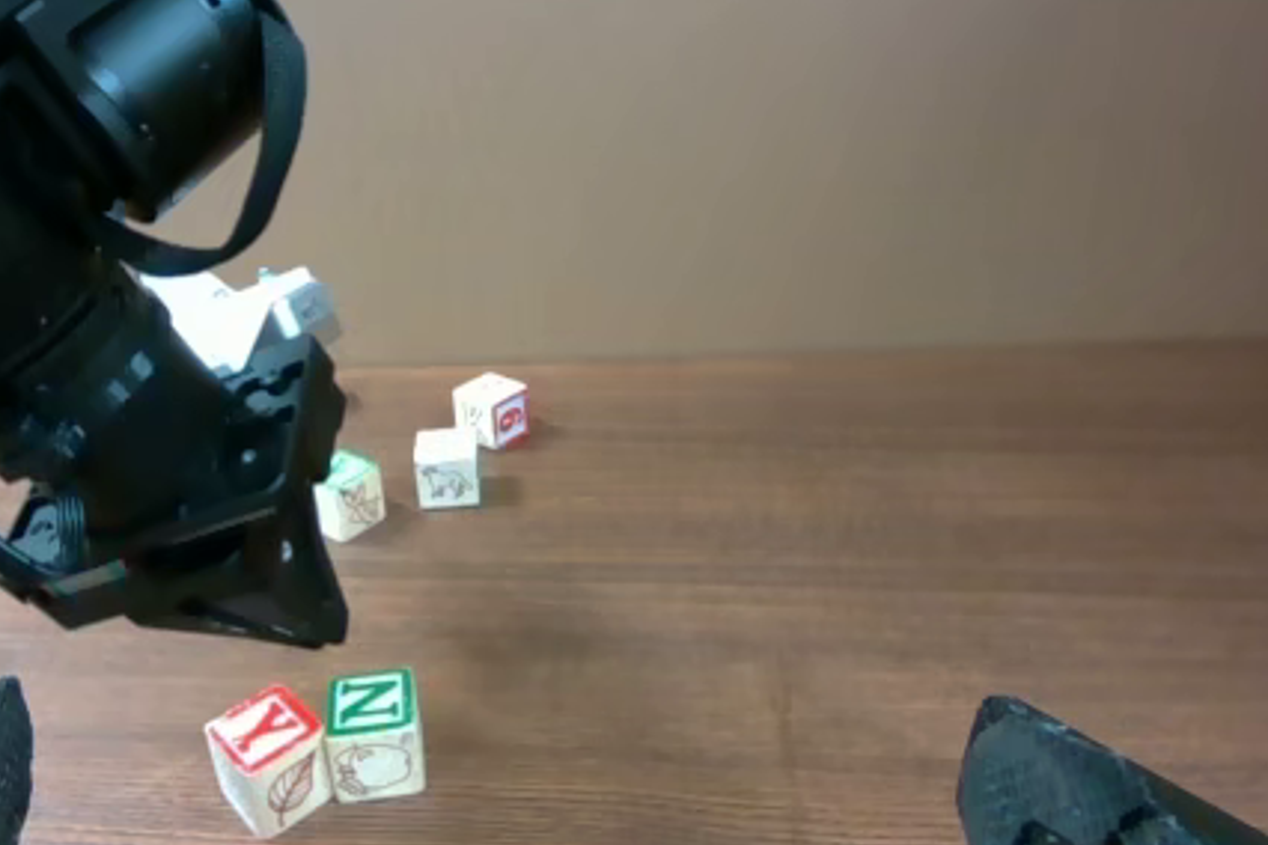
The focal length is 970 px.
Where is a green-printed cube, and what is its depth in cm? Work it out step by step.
Position in the image: (376, 745)
Endpoints: (364, 673), (382, 800)
Apparent size = √((382 − 364)² + (800 − 673)²) = 128 px
True size ≈ 4.2 cm
Distance = focal length × true size / apparent size = 970 × 4.2 / 128 = 31.8 cm
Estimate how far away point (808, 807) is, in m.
0.308
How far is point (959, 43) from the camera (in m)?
0.545
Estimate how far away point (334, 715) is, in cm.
32.4
